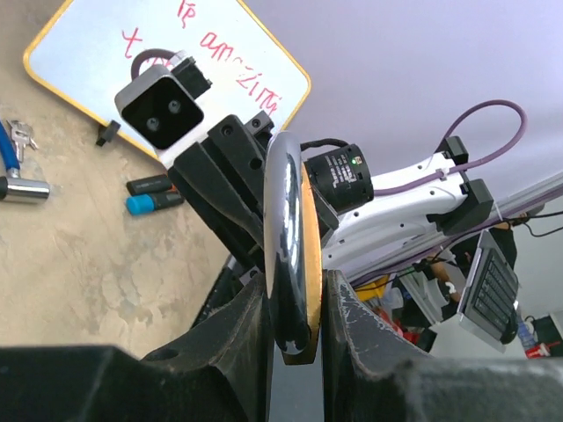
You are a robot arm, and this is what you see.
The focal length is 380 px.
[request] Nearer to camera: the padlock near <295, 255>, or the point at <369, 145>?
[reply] Should be the padlock near <295, 255>.
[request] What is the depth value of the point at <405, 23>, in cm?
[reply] Its depth is about 64.4cm.
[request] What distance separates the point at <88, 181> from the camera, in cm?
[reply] Approximately 52.1cm.
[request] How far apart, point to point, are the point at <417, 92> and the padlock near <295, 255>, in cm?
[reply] approx 68.0cm
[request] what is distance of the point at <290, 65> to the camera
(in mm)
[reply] It's about 668mm away.
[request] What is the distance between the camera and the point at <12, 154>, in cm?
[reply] Its depth is about 44.6cm.
